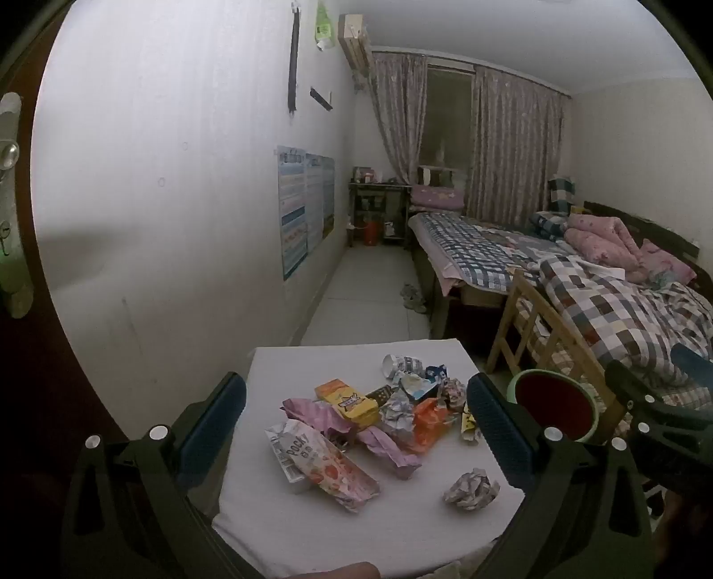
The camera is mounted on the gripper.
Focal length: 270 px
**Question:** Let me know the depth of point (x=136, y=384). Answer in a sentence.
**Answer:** The depth is 36.5 cm.

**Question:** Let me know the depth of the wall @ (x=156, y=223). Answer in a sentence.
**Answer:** The depth is 40.6 cm.

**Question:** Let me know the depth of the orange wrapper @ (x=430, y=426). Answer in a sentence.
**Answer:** The depth is 42.2 cm.

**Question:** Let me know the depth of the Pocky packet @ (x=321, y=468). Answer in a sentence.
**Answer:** The depth is 32.8 cm.

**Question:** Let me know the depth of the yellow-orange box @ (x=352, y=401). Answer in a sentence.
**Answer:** The depth is 45.8 cm.

